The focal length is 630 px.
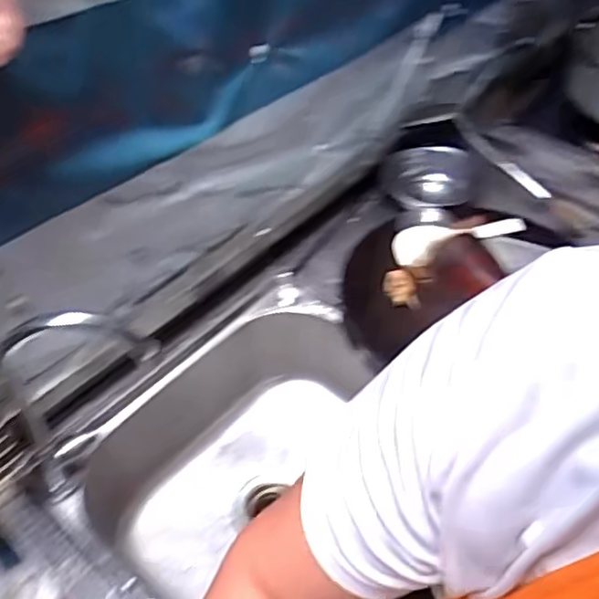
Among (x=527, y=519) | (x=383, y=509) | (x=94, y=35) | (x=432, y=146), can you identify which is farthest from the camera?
(x=432, y=146)

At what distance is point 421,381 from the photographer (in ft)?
0.898

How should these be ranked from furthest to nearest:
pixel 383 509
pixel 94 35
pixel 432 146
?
pixel 432 146, pixel 94 35, pixel 383 509

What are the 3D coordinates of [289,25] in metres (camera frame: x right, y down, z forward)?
(-0.013, -0.378, 0.872)

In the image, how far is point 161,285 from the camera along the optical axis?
2.878 feet

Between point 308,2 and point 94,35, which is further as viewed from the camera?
point 308,2

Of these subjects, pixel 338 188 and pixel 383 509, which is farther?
pixel 338 188

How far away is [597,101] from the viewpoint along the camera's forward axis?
1.182m

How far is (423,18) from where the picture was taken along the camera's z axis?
44.46 inches

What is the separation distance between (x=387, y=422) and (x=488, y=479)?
0.062m

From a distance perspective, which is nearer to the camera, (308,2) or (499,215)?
(308,2)

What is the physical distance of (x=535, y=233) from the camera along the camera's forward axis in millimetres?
1028

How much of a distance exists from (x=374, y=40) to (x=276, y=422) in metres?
0.670

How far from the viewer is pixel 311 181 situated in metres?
1.046

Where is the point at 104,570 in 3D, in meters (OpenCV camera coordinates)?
(-0.214, 0.297, 0.694)

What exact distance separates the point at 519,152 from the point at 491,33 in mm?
391

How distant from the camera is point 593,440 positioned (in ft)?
0.728

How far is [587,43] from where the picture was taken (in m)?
1.224

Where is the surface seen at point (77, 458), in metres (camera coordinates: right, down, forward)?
(-0.266, 0.191, 0.758)

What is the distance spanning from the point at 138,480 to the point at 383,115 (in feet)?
2.485

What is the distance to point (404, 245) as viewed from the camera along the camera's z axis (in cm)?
96.6

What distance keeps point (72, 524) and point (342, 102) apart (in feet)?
2.454

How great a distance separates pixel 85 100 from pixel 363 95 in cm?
56.5
